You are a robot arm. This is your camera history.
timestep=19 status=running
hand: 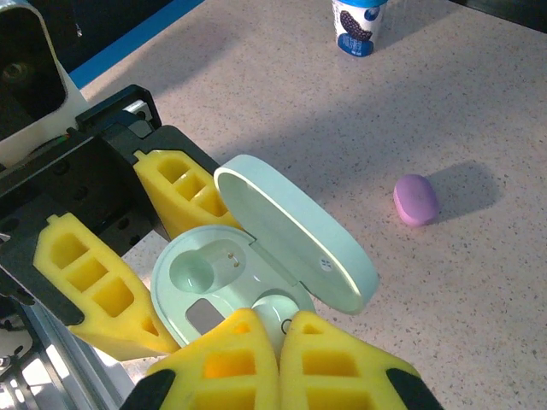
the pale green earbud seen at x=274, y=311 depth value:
0.088m.
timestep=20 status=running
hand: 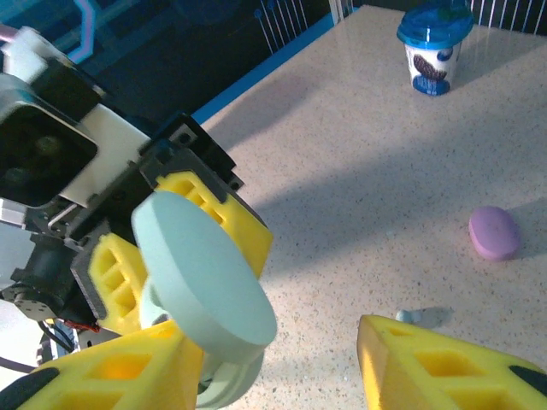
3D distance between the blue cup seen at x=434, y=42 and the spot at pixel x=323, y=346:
0.415m.
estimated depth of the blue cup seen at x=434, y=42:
0.446m.
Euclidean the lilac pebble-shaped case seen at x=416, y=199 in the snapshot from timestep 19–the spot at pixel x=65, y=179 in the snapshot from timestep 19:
0.330m.
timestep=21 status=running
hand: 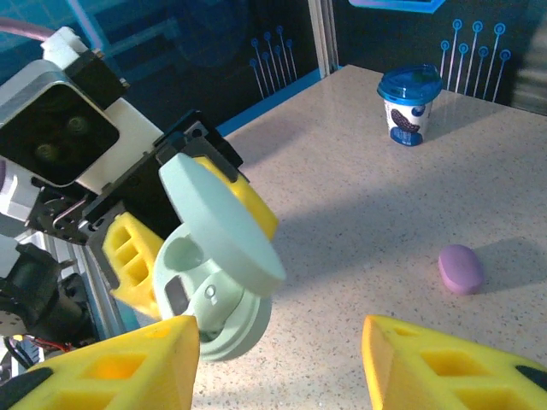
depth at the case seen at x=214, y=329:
0.110m.
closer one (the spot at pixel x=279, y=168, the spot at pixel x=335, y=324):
The spot at pixel x=335, y=324.
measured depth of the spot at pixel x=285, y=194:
0.572m.
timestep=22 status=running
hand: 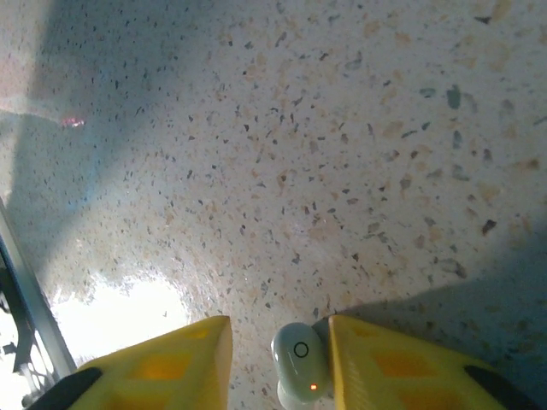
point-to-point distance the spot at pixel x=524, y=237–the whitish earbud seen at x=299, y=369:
0.064m.
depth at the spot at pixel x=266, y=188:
0.110m.
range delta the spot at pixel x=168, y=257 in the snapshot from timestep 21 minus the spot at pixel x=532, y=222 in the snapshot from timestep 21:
-0.285m.
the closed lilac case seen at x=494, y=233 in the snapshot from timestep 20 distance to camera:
0.343m.
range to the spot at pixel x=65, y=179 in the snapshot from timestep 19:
0.132m.
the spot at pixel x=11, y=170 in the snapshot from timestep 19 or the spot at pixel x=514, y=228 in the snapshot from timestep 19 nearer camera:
The spot at pixel x=11, y=170 in the snapshot from timestep 19.
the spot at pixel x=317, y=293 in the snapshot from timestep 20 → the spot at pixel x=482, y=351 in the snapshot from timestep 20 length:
0.337m.
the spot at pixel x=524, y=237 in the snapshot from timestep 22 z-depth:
0.068m.
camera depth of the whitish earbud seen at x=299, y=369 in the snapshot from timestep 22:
0.093m.
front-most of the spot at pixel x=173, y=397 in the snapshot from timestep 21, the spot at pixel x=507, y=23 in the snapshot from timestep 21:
The spot at pixel x=173, y=397 in the snapshot from timestep 21.
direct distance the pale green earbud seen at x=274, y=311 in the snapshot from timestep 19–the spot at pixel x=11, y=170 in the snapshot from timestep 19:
0.113m.
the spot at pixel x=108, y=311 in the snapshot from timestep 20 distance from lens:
0.140m.
